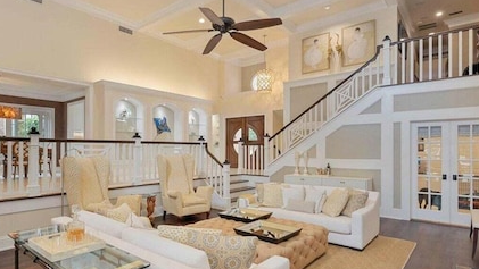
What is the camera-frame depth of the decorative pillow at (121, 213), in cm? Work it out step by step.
Edges: (106, 213), (132, 213)
True size across the line of sight ≈ 24.4 cm
Size in the image = 132 − 106 = 26 px
Focal length ≈ 300 px
Distance = focal length × true size / size in the image = 300 × 24.4 / 26 = 281.5 cm
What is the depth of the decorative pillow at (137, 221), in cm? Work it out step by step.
Edges: (126, 220), (153, 228)
True size across the line of sight ≈ 25.8 cm
Size in the image = √((153 − 126)² + (228 − 220)²) = 28 px
Distance = focal length × true size / size in the image = 300 × 25.8 / 28 = 276.4 cm
